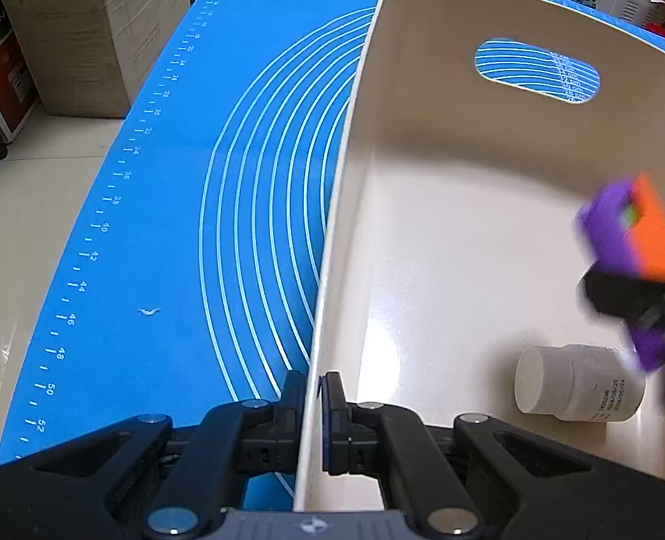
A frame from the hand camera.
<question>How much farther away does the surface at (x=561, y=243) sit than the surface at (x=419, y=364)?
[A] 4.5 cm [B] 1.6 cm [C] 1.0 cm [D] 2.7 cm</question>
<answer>A</answer>
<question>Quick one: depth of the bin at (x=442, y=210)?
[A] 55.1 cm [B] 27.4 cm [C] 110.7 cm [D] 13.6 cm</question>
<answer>B</answer>
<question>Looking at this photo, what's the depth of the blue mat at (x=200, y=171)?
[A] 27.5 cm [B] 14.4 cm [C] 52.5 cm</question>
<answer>A</answer>
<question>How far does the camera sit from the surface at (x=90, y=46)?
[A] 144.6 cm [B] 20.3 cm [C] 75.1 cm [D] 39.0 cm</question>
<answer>C</answer>
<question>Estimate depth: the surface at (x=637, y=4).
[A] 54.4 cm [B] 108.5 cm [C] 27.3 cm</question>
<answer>B</answer>
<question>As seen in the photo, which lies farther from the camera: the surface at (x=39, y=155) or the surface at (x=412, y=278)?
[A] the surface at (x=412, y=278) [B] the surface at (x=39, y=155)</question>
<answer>B</answer>
